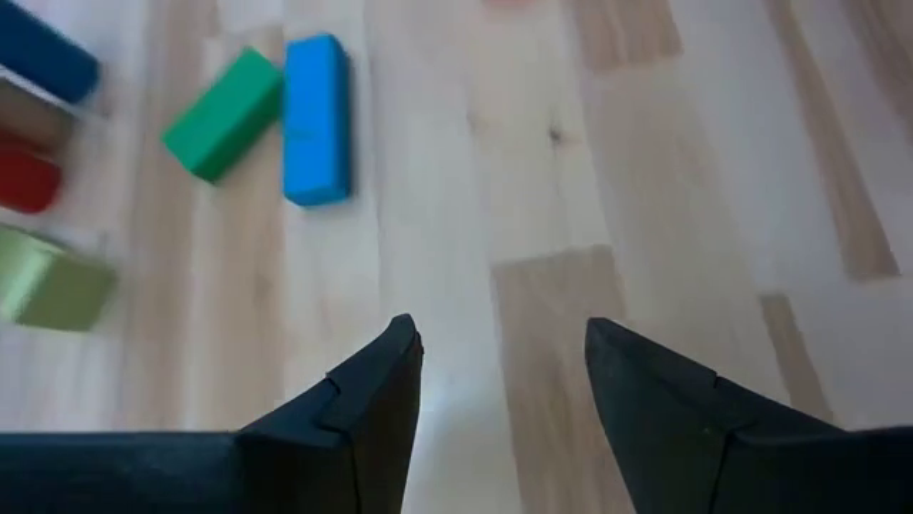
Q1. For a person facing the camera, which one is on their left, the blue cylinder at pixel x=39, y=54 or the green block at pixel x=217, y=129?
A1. the green block

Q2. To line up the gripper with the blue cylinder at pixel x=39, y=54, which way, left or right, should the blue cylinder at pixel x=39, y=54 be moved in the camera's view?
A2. right

